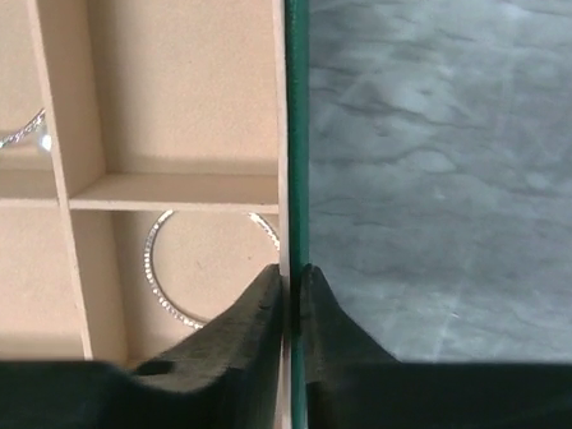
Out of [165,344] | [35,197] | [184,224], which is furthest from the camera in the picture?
[165,344]

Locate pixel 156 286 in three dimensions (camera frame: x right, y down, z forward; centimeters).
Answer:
(-5.1, 2.8, 19.9)

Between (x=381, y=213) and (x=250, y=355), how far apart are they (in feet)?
0.39

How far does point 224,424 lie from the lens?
48 millimetres

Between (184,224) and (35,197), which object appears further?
(184,224)

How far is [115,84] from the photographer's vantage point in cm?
17.5

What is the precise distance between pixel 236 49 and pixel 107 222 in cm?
7.9

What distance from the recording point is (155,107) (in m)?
0.18

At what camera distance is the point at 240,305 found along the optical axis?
10.9 cm

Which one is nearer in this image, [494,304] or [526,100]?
[526,100]

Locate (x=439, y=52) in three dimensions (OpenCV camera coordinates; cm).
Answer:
(5.2, -5.5, 16.8)

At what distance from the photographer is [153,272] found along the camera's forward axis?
19.8cm

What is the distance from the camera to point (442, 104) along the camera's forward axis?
0.569 feet

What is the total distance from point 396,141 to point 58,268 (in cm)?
14.0

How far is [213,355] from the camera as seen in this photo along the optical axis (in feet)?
0.27

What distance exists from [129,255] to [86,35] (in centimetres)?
8.0

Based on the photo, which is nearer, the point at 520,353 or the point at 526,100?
the point at 526,100

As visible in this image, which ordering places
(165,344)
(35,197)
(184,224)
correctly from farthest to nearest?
(165,344) > (184,224) > (35,197)

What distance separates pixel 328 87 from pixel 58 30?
0.287ft

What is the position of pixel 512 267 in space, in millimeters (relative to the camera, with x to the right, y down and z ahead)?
(89, 21, 194)

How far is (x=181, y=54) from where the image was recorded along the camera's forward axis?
0.17 m

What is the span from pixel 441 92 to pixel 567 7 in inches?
1.88

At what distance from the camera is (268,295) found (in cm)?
11.6
